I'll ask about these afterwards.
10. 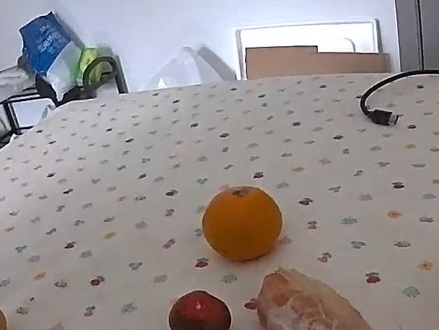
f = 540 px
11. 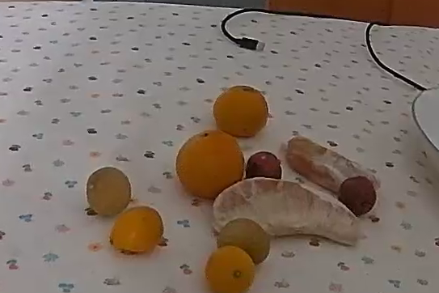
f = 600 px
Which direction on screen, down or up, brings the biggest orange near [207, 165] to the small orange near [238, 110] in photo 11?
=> up
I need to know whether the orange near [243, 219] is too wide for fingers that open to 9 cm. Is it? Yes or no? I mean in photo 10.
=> no
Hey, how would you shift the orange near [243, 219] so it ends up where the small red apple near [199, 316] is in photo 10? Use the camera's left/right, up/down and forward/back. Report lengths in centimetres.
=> left 2.1 cm, down 4.1 cm, back 4.4 cm
